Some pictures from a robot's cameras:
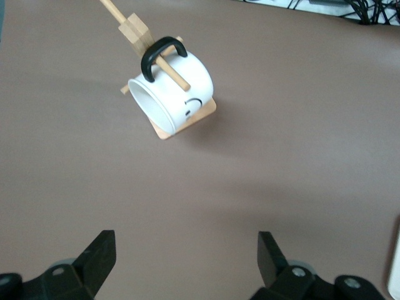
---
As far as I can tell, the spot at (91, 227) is 0.606m from the camera.
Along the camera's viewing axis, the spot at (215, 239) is 0.599m out.
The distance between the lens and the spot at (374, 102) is 0.590m.
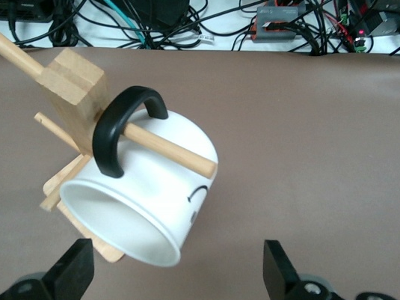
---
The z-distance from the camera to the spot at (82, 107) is 0.152m.
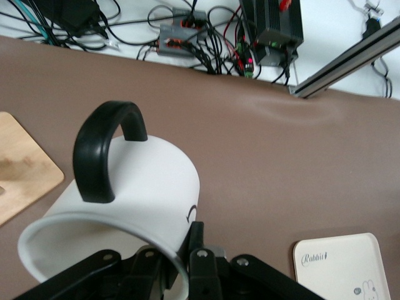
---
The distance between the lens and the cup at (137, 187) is 0.137m.
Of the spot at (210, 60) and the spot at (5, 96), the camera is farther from the spot at (210, 60).
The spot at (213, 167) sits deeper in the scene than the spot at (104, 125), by 0.446m.
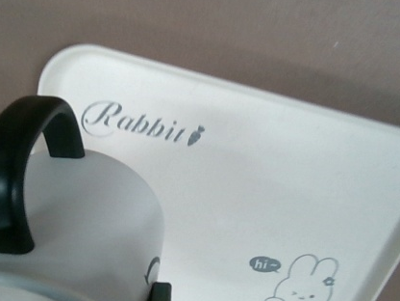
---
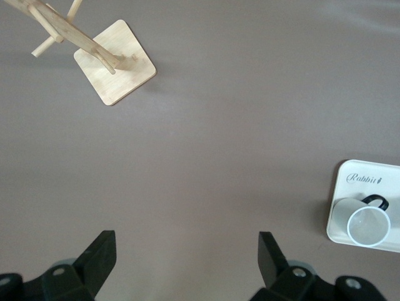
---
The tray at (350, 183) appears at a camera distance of 0.620m.
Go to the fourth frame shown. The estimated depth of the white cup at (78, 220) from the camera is 0.129m.
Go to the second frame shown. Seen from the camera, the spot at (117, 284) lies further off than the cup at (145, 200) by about 0.250m.
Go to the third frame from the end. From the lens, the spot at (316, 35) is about 0.863m away.
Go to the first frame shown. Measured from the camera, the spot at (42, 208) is 0.608m away.
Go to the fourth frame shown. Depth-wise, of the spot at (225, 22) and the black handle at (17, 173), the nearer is the black handle at (17, 173).
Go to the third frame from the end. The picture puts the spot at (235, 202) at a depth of 0.560m.
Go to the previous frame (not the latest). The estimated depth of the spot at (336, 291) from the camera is 0.335m.
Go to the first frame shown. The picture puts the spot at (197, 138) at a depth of 0.600m.
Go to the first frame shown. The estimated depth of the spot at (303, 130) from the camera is 0.595m.
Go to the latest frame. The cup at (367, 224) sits 0.602m from the camera.
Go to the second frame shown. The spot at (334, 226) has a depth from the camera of 0.517m.
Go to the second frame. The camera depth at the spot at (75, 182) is 0.182m.
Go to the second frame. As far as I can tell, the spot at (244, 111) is 0.553m from the camera.
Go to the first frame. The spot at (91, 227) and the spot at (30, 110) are 0.338m apart.
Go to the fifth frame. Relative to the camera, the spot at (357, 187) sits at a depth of 0.620m.
